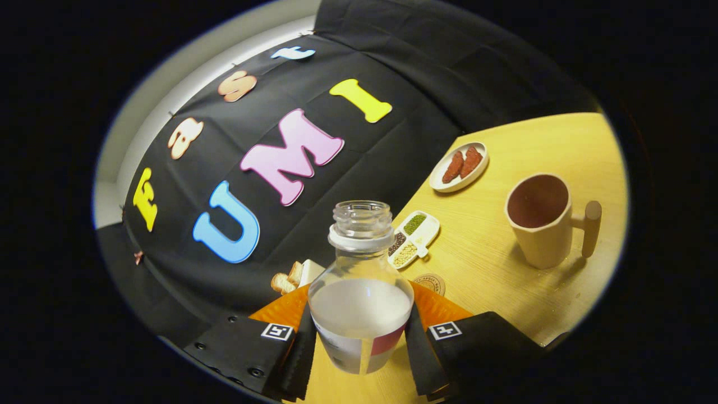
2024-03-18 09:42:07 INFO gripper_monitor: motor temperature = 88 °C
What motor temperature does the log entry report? 88 °C
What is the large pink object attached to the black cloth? It is a cut-out of the letter M.
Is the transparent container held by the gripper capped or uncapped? Uncapped
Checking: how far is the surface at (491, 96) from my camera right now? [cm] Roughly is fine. 57cm.
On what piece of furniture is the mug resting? A wooden table
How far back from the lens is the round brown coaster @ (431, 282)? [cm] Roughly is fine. 31cm.
